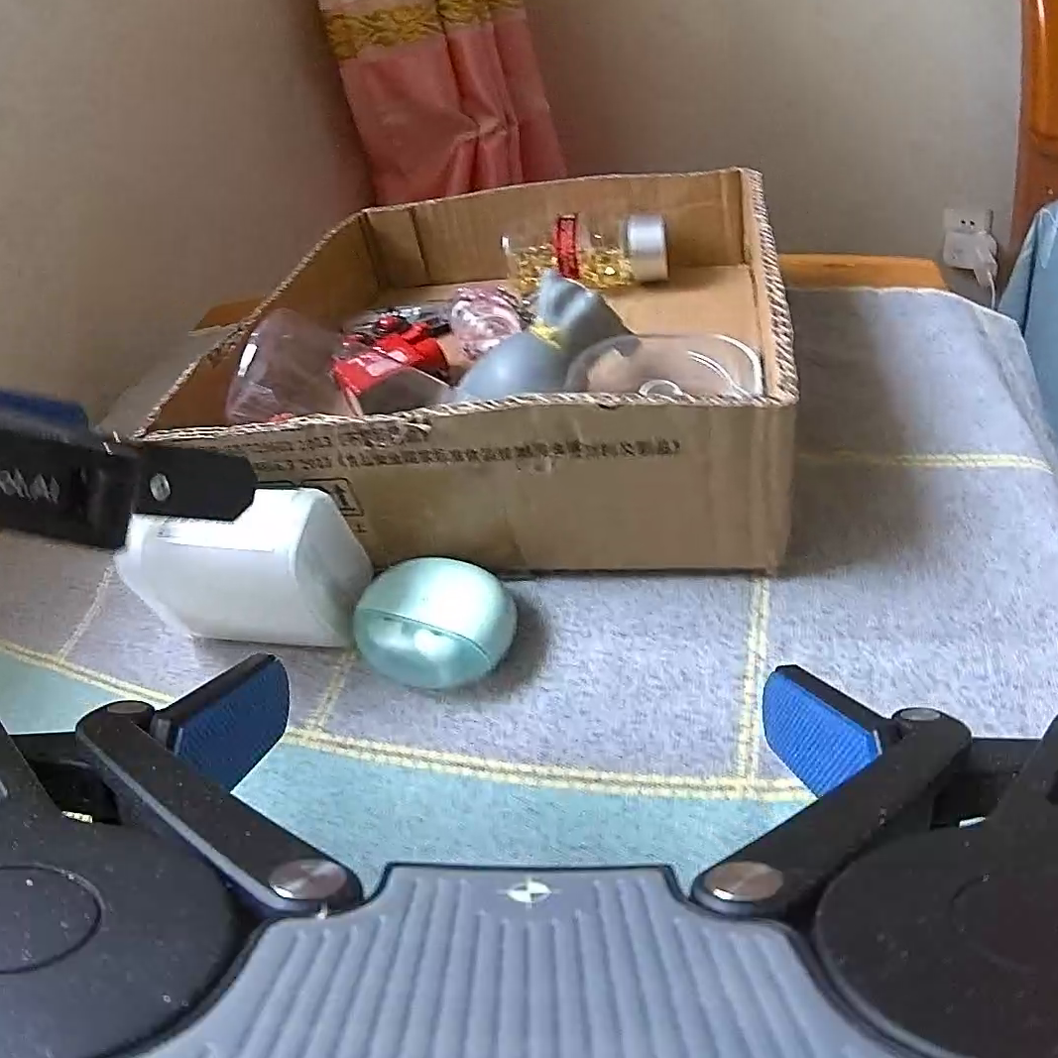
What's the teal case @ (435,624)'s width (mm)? 59
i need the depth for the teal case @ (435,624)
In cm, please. 24.8
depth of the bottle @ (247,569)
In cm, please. 23.6
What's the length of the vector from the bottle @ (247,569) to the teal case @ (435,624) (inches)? 2.6
